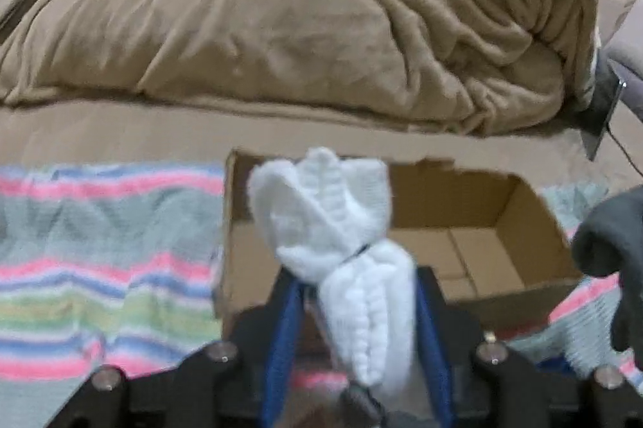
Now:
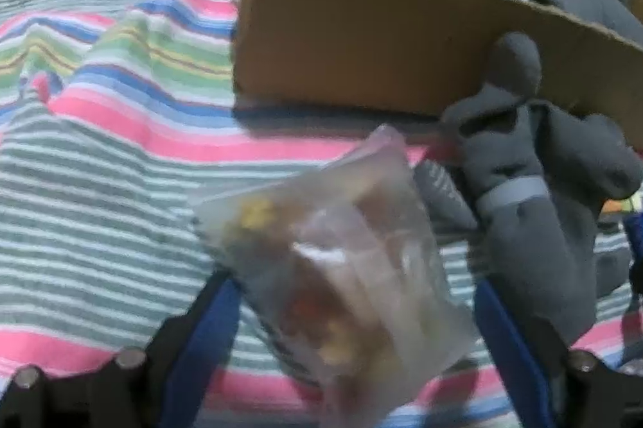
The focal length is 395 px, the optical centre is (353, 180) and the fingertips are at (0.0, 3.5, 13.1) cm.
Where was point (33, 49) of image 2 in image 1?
[76, 309]
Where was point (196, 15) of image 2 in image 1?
[186, 283]
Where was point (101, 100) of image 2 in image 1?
[143, 364]
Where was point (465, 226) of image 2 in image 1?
[375, 419]
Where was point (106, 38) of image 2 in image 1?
[130, 308]
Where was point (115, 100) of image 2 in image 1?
[150, 363]
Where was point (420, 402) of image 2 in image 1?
out of view
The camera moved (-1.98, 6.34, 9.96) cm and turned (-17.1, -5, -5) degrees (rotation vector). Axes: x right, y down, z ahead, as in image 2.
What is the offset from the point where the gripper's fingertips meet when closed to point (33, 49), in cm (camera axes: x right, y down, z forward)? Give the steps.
Same point in image 1: (76, 309)
Lens distortion: too large to triangulate
Depth ~ 12.9 cm
Right of the camera ~ -14.7 cm
Down from the camera ~ -6.0 cm
From the fingertips = (right, down, depth) - fingertips = (-14.7, -6.0, 12.9) - (0.0, 3.5, 13.1) = (-14.7, -9.5, -0.2) cm
Between the fingers? no
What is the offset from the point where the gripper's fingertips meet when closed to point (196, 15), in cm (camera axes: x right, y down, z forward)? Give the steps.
Same point in image 1: (186, 283)
Lens distortion: too large to triangulate
Depth ~ 16.6 cm
Right of the camera ~ -7.5 cm
Down from the camera ~ -7.9 cm
From the fingertips = (right, down, depth) - fingertips = (-7.5, -7.9, 16.6) - (0.0, 3.5, 13.1) = (-7.5, -11.4, 3.5) cm
Between the fingers? no
